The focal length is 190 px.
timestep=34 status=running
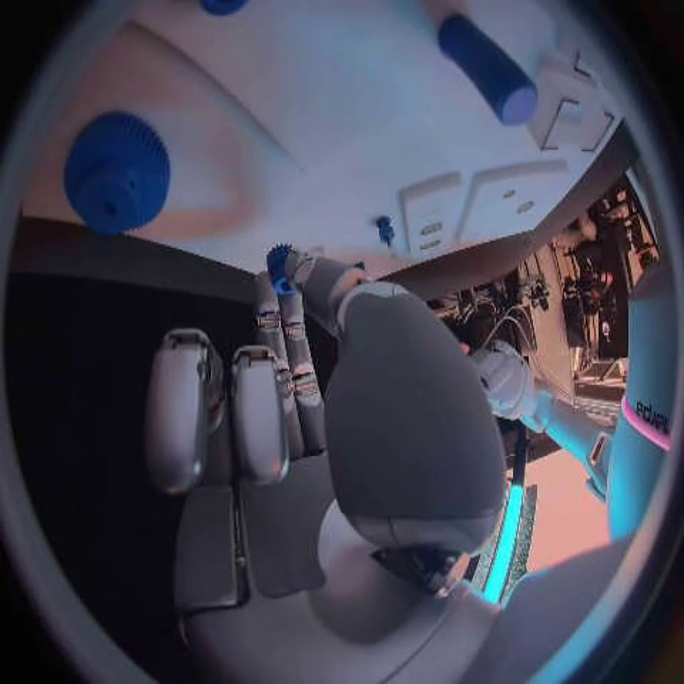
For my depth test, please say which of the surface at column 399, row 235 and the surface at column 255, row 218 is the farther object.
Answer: the surface at column 399, row 235
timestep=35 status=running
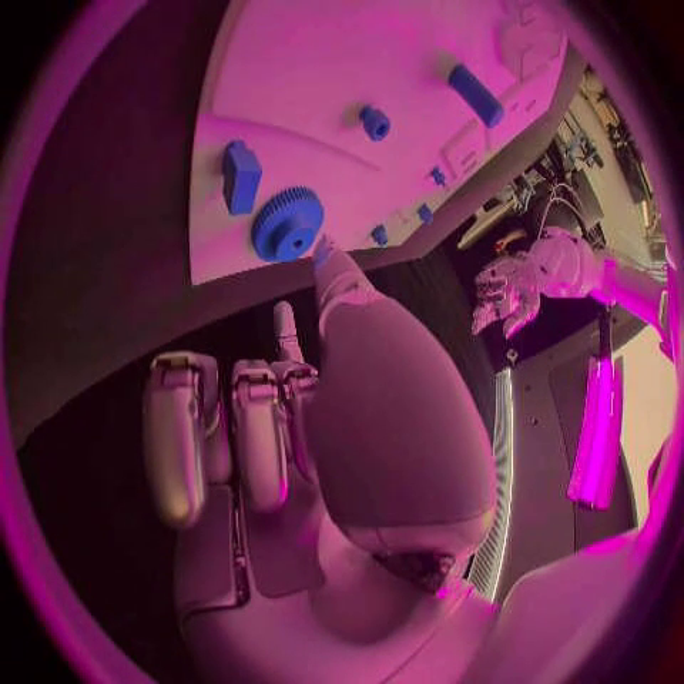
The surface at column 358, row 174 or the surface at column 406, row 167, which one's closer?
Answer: the surface at column 358, row 174
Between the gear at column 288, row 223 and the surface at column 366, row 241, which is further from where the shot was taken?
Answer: the surface at column 366, row 241
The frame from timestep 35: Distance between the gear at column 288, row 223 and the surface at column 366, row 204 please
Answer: 10.5 cm
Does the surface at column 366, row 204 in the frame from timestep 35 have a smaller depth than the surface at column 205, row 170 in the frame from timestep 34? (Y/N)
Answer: N
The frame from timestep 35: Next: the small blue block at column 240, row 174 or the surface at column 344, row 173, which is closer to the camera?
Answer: the small blue block at column 240, row 174
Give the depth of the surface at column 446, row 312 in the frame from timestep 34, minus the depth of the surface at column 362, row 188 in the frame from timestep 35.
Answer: 127.1 cm
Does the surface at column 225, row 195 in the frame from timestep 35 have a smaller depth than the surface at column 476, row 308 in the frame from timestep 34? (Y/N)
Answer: Y
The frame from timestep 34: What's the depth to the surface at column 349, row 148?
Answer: 8.6 cm
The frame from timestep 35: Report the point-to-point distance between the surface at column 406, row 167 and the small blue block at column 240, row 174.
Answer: 16.9 cm
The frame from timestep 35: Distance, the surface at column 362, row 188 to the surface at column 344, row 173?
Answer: 3.8 cm
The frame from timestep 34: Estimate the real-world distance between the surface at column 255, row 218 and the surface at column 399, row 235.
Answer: 15.0 cm
